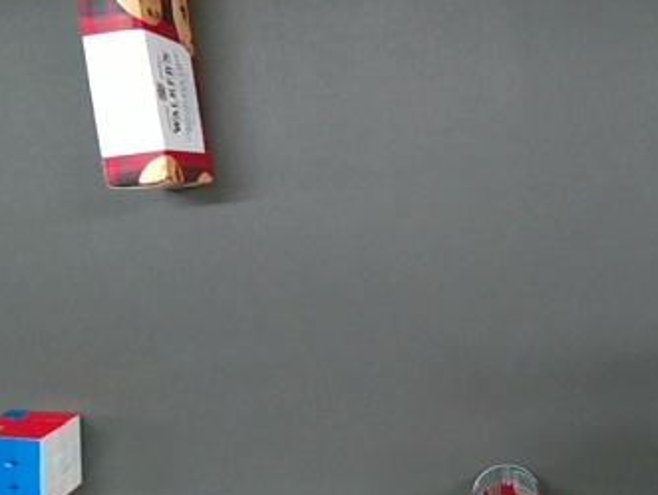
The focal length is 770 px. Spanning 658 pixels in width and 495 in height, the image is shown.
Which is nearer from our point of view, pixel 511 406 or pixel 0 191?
pixel 511 406

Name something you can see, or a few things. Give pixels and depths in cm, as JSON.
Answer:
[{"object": "colour cube", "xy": [16, 464], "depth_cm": 57.5}]

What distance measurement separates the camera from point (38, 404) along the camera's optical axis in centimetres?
61.4

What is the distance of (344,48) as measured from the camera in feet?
1.81

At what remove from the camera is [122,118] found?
1.580 ft

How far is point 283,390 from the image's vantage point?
1.904ft

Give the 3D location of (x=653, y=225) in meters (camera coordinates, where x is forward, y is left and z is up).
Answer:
(0.523, -0.230, 0.016)

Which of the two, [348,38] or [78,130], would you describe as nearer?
[348,38]

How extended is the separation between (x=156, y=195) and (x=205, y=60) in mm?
103

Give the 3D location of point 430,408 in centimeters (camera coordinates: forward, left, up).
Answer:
(56.2, -7.5, -11.9)

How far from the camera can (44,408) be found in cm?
61.4

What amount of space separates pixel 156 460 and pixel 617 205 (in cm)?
39.1

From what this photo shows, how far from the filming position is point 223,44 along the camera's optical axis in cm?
56.6

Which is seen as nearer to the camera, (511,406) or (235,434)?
(511,406)

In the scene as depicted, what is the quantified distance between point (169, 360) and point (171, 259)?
7.6 cm

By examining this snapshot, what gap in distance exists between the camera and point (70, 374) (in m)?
0.61

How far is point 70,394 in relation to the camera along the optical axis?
60.9cm

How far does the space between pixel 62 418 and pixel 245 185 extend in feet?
0.73
